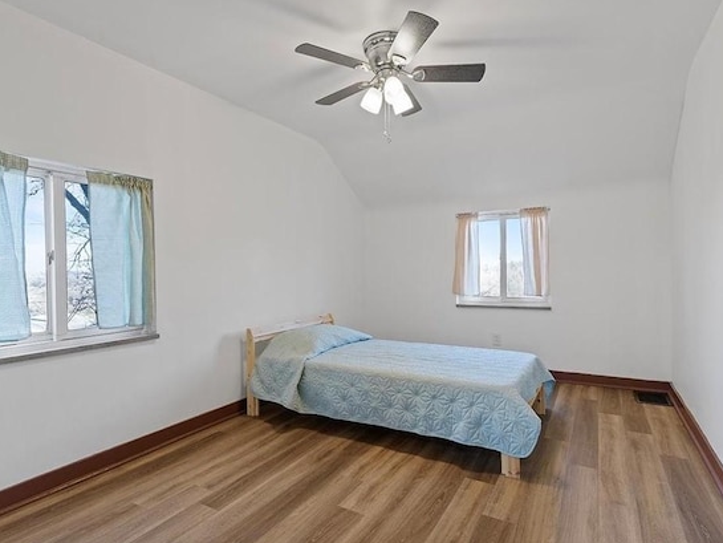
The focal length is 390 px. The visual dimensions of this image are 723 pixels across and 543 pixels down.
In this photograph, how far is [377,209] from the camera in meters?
5.26

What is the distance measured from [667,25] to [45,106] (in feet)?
11.9

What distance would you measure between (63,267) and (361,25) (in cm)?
230

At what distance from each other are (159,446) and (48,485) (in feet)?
2.12

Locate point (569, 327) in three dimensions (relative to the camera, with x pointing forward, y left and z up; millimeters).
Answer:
(4109, -2231, -595)

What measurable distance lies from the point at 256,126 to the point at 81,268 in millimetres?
1857

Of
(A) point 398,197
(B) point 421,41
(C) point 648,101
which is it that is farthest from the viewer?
(A) point 398,197

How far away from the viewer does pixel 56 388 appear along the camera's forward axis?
2.38m

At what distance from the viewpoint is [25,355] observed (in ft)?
7.40

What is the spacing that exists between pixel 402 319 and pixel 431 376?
2.43 metres

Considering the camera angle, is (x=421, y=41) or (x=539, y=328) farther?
(x=539, y=328)

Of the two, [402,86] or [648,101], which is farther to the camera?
[648,101]

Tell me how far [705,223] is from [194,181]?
3581 mm

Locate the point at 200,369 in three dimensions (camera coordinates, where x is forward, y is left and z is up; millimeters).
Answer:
(3197, 1263, -777)

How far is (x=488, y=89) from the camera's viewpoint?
9.92 feet

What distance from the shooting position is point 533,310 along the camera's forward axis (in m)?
4.27

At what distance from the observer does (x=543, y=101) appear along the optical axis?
320 centimetres

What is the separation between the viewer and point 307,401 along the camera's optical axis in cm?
313

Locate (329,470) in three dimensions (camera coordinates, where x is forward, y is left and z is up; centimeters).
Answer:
(250, 19, -125)

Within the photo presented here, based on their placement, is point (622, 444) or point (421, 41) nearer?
point (421, 41)

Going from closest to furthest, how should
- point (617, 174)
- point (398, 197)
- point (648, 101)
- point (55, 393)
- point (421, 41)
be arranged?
point (421, 41)
point (55, 393)
point (648, 101)
point (617, 174)
point (398, 197)

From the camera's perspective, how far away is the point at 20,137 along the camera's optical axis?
7.38 ft

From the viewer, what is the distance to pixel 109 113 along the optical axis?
2.63m
